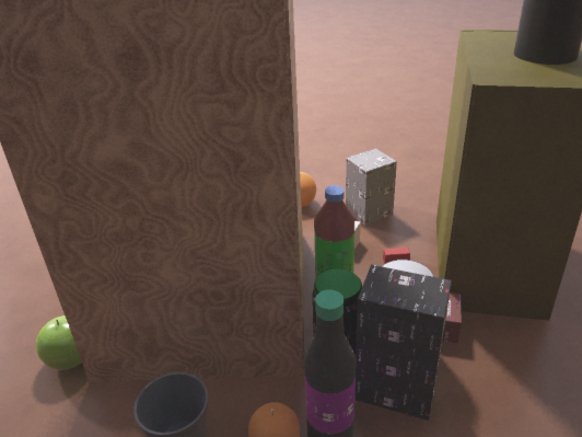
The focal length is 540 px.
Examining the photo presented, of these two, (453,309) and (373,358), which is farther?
(453,309)

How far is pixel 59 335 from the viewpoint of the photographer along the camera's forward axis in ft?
2.528

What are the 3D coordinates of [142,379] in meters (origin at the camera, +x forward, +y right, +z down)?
(0.783, -0.214, 0.232)

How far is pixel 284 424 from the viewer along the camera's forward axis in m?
0.651

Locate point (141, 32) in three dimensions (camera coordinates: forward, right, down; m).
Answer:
(0.504, -0.141, -0.176)

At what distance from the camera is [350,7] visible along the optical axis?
8.622 feet

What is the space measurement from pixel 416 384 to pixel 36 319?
24.51 inches

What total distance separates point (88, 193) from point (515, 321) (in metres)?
0.659

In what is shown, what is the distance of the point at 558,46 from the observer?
2.289 feet

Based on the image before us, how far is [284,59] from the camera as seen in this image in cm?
51.7

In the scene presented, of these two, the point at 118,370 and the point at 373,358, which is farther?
the point at 118,370

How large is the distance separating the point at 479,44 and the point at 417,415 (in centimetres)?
54.3

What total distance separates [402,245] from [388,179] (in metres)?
0.134

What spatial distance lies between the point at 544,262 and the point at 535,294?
6.2 cm

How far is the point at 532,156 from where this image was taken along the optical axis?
698 millimetres

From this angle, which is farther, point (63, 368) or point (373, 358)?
point (63, 368)

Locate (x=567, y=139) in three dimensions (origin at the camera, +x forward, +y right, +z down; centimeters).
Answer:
(67.7, 35.2, -10.1)

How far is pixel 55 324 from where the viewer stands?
784 millimetres

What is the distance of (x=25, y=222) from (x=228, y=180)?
73.9cm

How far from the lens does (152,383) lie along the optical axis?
681 mm

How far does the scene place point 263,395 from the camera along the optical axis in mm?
753
